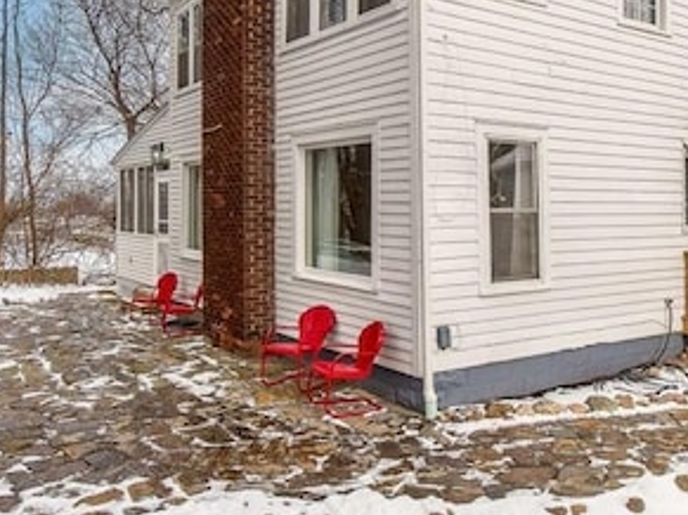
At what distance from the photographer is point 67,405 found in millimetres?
8266

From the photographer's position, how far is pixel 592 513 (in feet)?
16.6

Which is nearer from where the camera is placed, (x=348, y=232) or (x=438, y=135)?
(x=438, y=135)

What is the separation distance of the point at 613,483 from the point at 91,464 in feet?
13.2

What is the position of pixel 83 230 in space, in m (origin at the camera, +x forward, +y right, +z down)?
(29.20, -9.50, -1.21)

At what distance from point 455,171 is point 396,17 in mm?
1700

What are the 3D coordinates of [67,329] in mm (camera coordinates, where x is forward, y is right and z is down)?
(13050, -4399, 1062)

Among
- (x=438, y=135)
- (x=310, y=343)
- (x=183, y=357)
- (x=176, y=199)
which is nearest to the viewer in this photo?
(x=438, y=135)

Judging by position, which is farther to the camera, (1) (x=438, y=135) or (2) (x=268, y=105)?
(2) (x=268, y=105)

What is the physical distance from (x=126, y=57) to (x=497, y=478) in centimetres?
2201

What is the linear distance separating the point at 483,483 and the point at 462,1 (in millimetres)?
4539

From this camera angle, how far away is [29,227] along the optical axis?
22951 millimetres

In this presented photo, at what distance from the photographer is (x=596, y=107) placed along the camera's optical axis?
8353 millimetres

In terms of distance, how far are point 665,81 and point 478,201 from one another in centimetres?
368

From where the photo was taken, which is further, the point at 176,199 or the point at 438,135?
the point at 176,199

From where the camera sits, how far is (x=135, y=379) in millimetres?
9375

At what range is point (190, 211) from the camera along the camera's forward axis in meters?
13.6

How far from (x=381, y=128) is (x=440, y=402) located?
9.23 feet

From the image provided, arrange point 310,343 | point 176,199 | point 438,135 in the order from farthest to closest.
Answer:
1. point 176,199
2. point 310,343
3. point 438,135

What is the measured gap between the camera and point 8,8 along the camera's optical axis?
2267cm

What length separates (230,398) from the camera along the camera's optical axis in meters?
8.29

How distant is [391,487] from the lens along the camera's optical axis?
5.65 meters

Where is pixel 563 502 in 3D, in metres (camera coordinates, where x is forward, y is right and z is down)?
(5.25, 1.53, 1.65)
